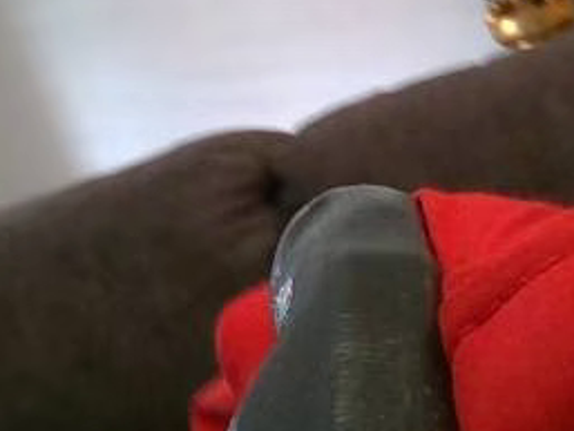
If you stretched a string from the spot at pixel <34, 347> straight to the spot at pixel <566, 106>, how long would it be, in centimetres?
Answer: Roughly 41.0 cm.
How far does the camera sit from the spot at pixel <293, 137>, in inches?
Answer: That's 26.5 in.
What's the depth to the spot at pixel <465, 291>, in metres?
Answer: Depth: 0.067 m.
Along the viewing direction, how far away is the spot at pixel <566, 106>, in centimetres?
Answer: The spot at pixel <566, 106> sits about 54.4 cm away.
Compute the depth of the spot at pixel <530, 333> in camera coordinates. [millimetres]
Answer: Approximately 60 mm.
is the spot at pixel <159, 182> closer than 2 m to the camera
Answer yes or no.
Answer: Yes.
